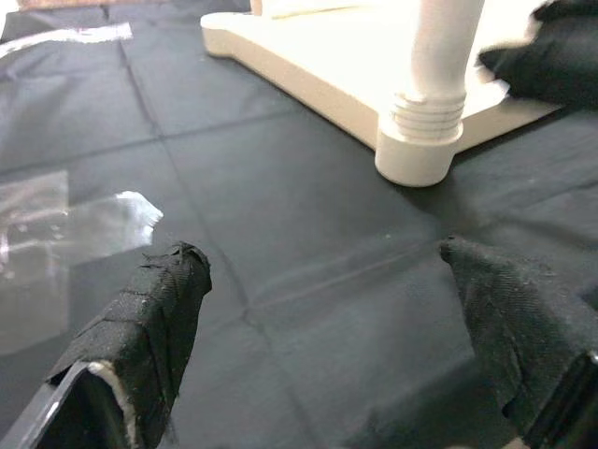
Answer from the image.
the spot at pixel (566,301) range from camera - 6.8 cm
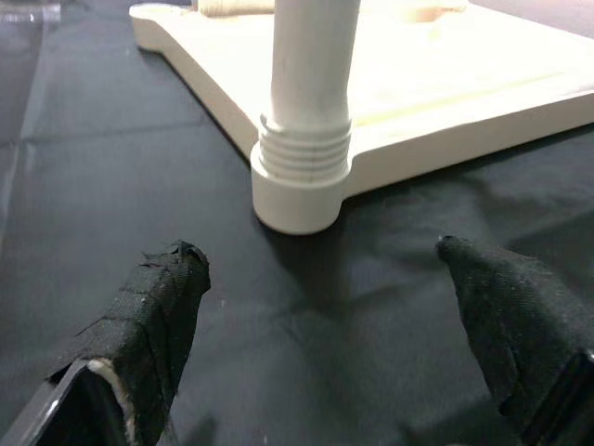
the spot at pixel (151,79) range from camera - 39.4 cm
